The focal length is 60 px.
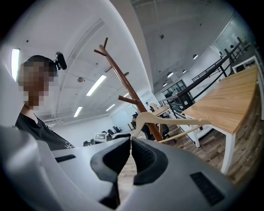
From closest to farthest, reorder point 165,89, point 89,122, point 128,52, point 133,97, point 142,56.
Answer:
point 133,97 < point 142,56 < point 128,52 < point 89,122 < point 165,89

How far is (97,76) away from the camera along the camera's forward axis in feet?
8.70

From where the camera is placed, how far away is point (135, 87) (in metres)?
5.35

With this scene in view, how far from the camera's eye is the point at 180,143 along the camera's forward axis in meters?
1.05

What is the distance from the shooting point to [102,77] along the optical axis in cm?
195.6

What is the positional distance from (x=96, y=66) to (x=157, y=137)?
10.043 feet

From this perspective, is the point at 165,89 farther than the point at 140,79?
Yes

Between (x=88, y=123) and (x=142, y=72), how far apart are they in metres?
5.75

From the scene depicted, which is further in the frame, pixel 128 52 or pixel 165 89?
pixel 165 89

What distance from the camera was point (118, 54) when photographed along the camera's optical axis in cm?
212.2

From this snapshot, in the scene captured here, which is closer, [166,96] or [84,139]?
[84,139]

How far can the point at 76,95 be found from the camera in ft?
9.03

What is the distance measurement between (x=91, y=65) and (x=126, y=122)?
4.71 metres

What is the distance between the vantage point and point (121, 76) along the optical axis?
0.32 m

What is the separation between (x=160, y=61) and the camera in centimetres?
350.9

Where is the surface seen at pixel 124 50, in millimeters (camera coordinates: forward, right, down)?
(2109, -329, -2288)

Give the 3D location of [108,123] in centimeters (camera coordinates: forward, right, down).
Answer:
(593.1, -236.6, 180.8)

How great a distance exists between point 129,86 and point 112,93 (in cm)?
491.2

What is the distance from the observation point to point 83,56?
56.97 inches

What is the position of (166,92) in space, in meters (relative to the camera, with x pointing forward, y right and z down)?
(5.732, 3.425, -1.302)

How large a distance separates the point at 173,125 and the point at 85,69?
4032 mm

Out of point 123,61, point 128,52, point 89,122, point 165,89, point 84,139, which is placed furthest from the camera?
point 165,89

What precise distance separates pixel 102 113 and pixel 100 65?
4.32 m
